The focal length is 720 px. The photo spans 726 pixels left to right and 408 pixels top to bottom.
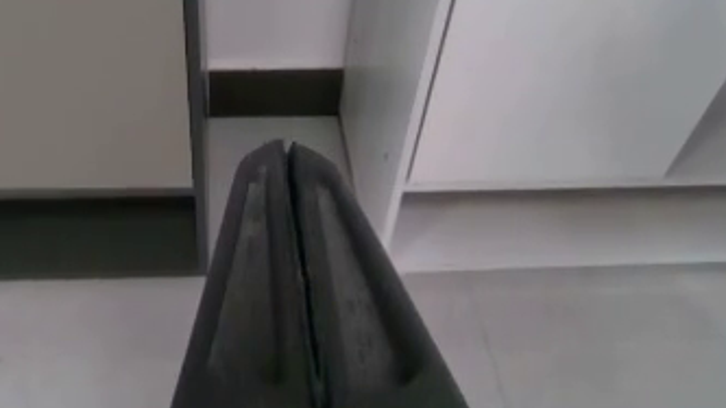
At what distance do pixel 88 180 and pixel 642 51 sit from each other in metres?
0.403

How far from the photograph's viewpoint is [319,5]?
71.9 cm

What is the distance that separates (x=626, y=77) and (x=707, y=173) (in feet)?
0.466

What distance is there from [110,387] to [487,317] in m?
0.329

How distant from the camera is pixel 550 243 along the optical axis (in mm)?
677

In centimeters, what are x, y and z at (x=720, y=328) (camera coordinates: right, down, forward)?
(30.4, 10.8, 68.6)

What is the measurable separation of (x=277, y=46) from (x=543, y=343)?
383mm

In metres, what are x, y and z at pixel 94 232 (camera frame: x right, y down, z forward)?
(-0.237, 0.025, 0.601)

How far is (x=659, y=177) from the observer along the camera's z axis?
24.61 inches

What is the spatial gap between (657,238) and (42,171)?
536 millimetres

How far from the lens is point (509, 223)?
0.680 metres

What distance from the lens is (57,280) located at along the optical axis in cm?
59.7

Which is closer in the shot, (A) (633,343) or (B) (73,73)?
(B) (73,73)

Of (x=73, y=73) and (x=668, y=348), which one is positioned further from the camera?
(x=668, y=348)

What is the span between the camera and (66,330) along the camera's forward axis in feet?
1.873

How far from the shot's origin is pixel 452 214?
68.2cm

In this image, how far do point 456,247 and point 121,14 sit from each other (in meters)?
0.370

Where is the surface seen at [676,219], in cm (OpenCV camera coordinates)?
(27.8, 1.4, 70.9)

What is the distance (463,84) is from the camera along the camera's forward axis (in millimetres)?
521

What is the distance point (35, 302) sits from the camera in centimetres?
58.0
